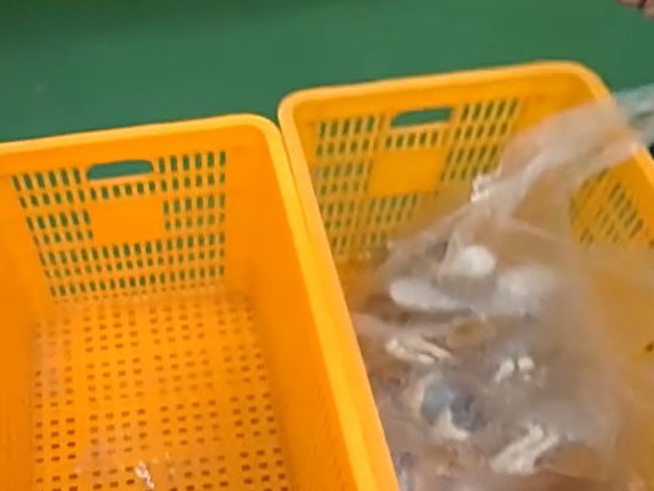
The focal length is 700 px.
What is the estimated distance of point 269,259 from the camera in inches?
43.26

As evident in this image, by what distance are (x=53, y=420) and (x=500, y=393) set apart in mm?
647

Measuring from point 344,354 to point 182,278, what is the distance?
0.50 metres

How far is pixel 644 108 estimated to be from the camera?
0.94 metres

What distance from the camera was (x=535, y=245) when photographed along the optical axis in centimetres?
94.7

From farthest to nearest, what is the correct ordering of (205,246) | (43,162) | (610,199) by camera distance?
(205,246)
(610,199)
(43,162)

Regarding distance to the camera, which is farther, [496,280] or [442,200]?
[442,200]

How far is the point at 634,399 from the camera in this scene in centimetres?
91.1

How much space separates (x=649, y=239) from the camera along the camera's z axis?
944mm

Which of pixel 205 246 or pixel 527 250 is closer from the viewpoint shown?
pixel 527 250

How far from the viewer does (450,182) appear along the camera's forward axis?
1.17 metres

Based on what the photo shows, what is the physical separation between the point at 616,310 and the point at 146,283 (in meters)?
0.67

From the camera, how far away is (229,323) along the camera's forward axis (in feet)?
3.83

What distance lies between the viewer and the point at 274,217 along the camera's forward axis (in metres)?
1.04

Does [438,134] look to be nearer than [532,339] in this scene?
No

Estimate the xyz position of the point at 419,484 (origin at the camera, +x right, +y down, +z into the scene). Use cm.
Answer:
(11.7, 31.8, 93.6)

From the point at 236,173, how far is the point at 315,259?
0.852 feet

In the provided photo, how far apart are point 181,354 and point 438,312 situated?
42.2 cm

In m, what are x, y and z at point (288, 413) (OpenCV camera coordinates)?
(-0.062, 0.259, 1.056)

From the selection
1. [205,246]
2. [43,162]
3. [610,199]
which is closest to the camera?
[43,162]

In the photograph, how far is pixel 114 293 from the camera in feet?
3.70

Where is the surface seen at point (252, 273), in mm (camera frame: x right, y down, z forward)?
(-125, 50, 1141)

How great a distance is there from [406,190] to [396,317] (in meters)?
0.26
